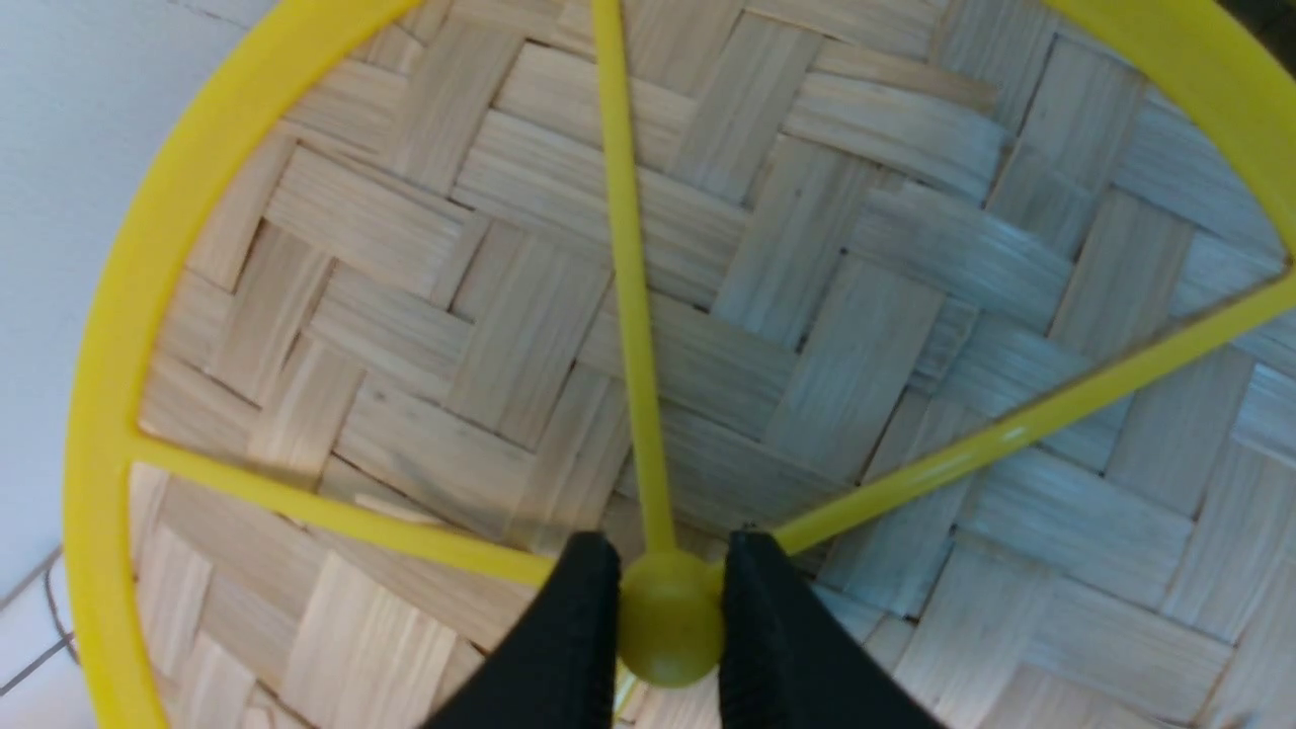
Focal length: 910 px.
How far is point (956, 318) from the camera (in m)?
0.129
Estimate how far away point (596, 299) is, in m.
0.137
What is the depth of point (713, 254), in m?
0.136
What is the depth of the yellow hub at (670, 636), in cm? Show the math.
Actual size ≈ 1.7 cm
Endpoints: (670, 551), (670, 686)
Size in the image = 686 - 551 = 135 px
Depth = focal length × actual size / size in the image = 910 × 1.7 / 135 = 11.5 cm
